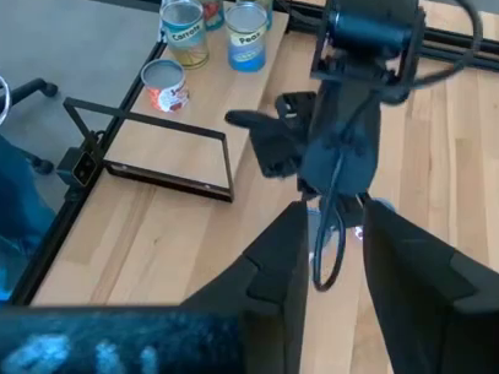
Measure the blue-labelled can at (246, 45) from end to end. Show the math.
Real size ≈ 11.4 cm
Edges: (246, 3), (246, 71)
Size in the image = 71 - 3 = 68 px
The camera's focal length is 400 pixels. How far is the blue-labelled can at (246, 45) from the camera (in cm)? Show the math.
Depth = focal length × real size / size in the image = 400 × 11.4 / 68 = 67.1 cm
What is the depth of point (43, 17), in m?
1.969
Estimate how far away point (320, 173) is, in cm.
32.0
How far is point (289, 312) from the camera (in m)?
0.067
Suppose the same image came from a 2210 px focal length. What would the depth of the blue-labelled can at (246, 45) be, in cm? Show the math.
Depth = focal length × real size / size in the image = 2210 × 11.4 / 68 = 370.5 cm
